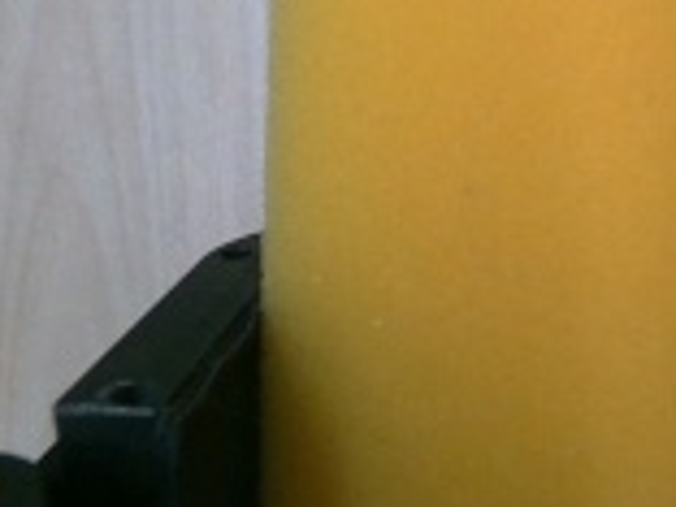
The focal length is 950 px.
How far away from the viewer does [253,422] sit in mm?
72

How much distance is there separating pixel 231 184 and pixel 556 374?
126mm

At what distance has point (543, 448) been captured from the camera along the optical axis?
6.6 centimetres

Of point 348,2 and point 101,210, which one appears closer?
point 348,2

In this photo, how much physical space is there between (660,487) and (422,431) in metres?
0.017

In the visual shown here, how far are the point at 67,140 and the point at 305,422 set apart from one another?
13.7 centimetres

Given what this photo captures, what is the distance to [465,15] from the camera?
6.8 centimetres

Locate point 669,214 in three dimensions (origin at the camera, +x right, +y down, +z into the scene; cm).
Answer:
(2.3, -0.3, 6.4)

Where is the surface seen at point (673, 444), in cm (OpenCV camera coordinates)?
(2.4, 1.4, 6.4)

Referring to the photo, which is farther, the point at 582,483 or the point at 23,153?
the point at 23,153

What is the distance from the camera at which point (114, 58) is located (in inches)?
7.65

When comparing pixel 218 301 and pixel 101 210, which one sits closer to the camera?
pixel 218 301

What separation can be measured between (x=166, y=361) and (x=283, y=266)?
0.41 inches

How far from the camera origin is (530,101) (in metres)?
0.067

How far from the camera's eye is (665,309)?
0.064 m

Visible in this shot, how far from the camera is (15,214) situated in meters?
0.197

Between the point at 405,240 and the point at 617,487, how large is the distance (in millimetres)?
23

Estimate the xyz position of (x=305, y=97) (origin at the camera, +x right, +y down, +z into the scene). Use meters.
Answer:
(-0.002, -0.012, 0.072)

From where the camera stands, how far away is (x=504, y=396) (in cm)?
6.7

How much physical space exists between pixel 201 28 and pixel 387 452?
13.7cm

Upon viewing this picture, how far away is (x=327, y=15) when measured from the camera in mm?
71
